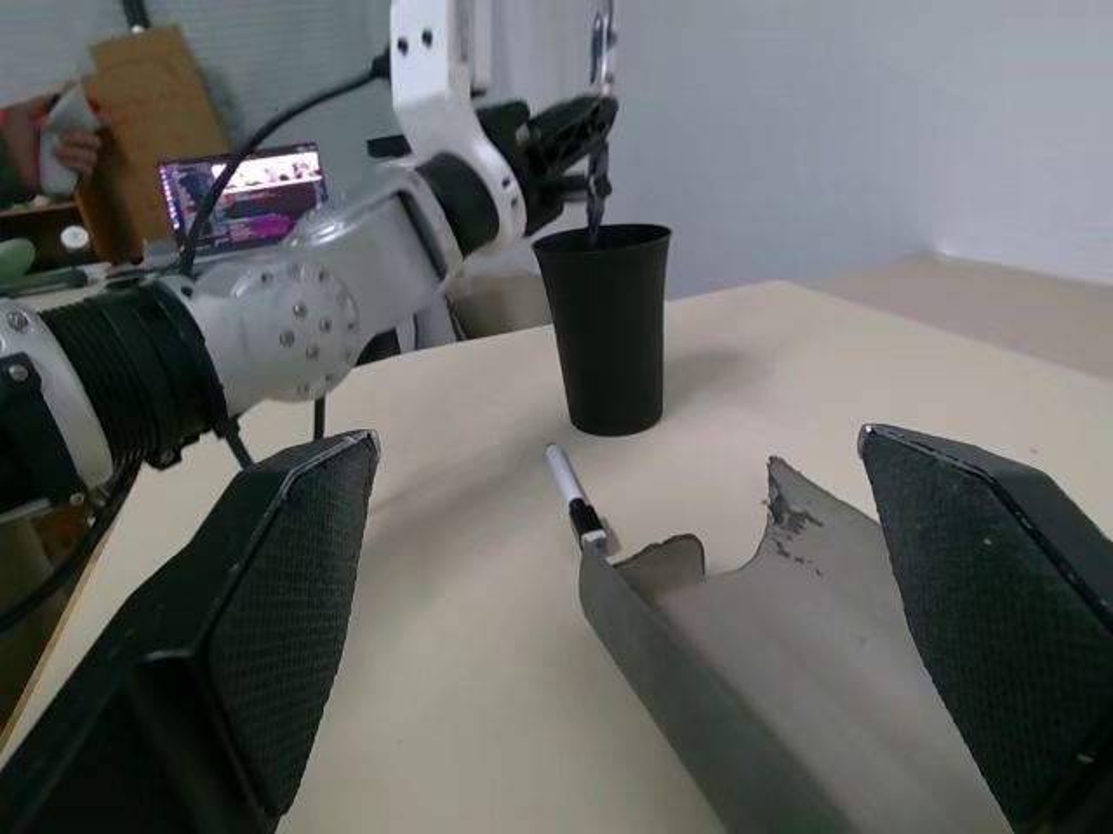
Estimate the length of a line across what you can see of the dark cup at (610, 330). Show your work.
Physical size ≈ 6.7 cm
Endpoints: (555, 330), (663, 330)
Apparent size = 663 - 555 = 108 px
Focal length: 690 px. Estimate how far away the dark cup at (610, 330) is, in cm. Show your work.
Depth = focal length · physical size / apparent size = 690 · 6.7 / 108 = 42.8 cm
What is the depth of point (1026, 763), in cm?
6.6
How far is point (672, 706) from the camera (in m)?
0.207
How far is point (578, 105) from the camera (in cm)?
34.4
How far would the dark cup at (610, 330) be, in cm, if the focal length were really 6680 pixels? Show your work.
Depth = focal length · physical size / apparent size = 6680 · 6.7 / 108 = 414.4 cm
